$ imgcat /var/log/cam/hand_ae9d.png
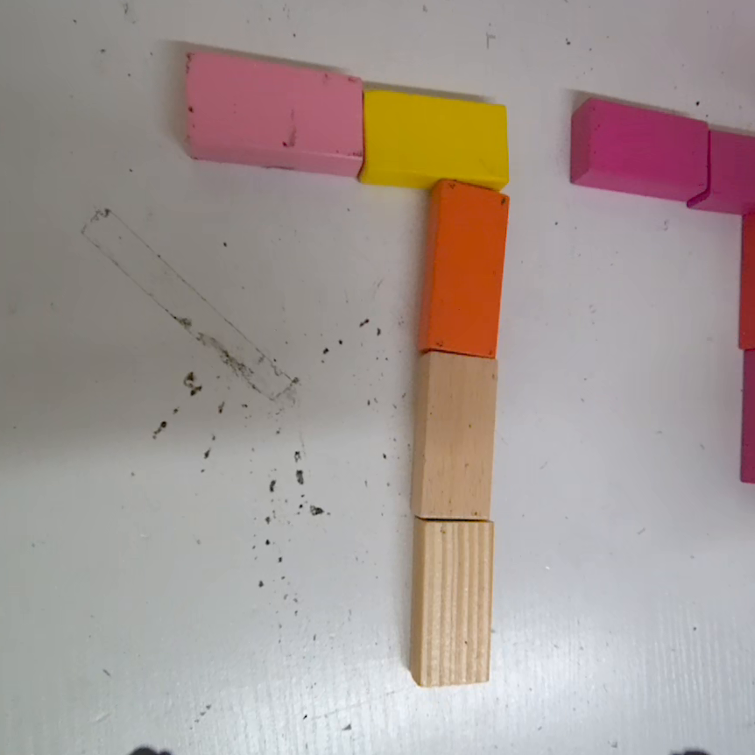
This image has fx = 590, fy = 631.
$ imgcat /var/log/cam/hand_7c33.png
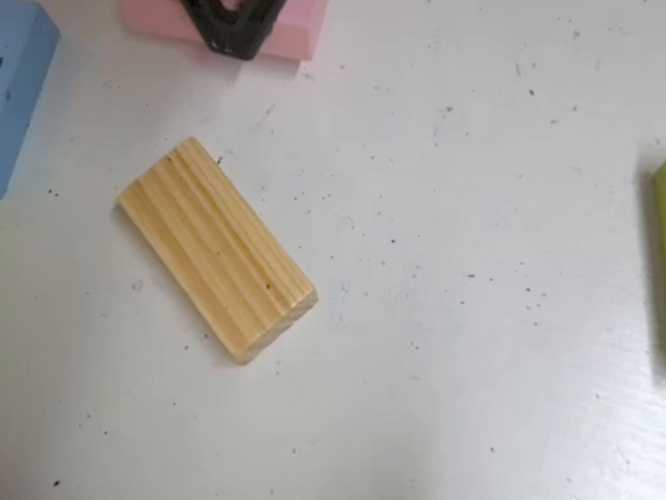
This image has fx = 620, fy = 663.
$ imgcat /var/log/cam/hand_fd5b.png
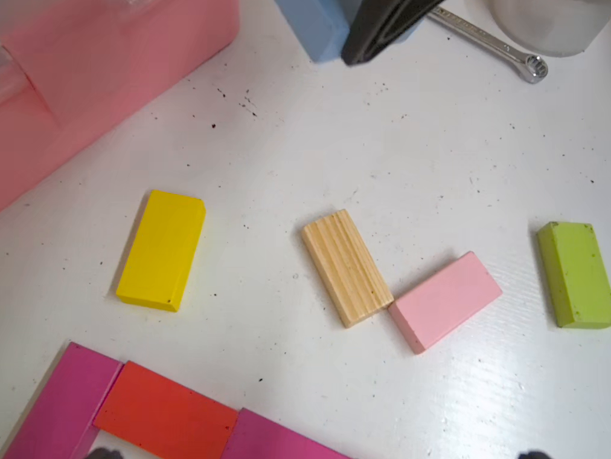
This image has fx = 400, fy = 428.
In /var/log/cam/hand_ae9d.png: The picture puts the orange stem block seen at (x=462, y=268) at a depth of 22.4 cm.
